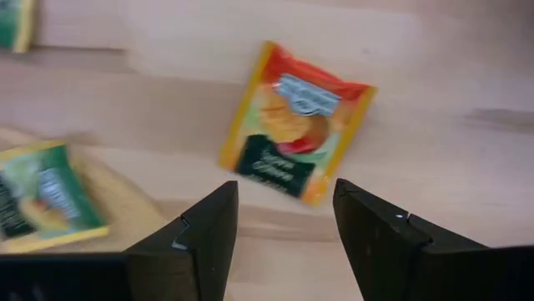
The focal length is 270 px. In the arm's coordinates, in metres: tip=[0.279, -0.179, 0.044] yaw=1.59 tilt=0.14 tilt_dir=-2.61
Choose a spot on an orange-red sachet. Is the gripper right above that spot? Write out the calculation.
Orange-red sachet: at (294, 124)
Where the gripper would land: (289, 159)
Gap right in the image ≈ 0.001 m
Gap up in the image ≈ 0.021 m
Image right, in the arm's axes = (cos(yaw), sin(yaw)) = (cos(1.59), sin(1.59)) = (-0.019, 1.000)
Image up, in the arm's axes = (-sin(yaw), cos(yaw)) = (-1.000, -0.019)
Move = gap right × image right + gap up × image up = 0.001 × (-0.019, 1.000) + 0.021 × (-1.000, -0.019) = (-0.021, 0.001) m
Goal = tip + move = (0.279, -0.179) + (-0.021, 0.001) = (0.258, -0.178) m
Distance to move = √((-0.021)² + 0.001²) = 0.021 m
Lined up (within 0.02 m)? 0.021 ≥ 0.02, so no
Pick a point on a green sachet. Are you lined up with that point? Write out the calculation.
Green sachet: at (42, 196)
Where the gripper would land: (289, 159)
Gap right in the image ≈ -0.146 m
Gap up in the image ≈ -0.023 m
Image right, in the arm's axes = (cos(yaw), sin(yaw)) = (cos(1.59), sin(1.59)) = (-0.019, 1.000)
Image up, in the arm's axes = (-sin(yaw), cos(yaw)) = (-1.000, -0.019)
Move = gap right × image right + gap up × image up = -0.146 × (-0.019, 1.000) + (-0.023) × (-1.000, -0.019) = (0.026, -0.146) m
Goal = tip + move = (0.279, -0.179) + (0.026, -0.146) = (0.305, -0.325) m
Distance to move = √(0.026² + (-0.146)²) = 0.148 m
Lined up (within 0.02 m)? 0.148 ≥ 0.02, so no
